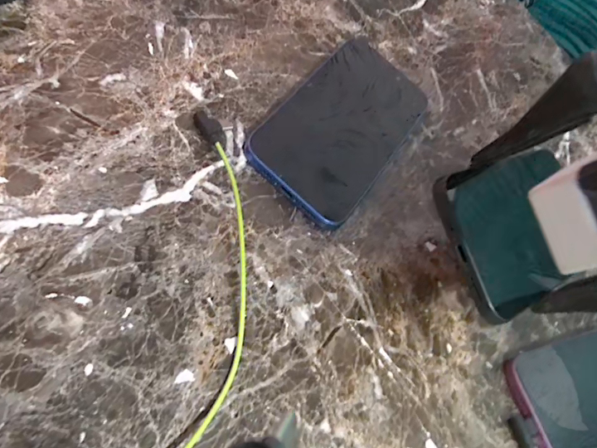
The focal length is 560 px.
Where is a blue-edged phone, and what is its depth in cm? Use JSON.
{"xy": [333, 133], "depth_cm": 34.2}
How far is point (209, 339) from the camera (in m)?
0.26
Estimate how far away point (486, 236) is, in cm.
27.8
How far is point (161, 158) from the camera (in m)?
0.29
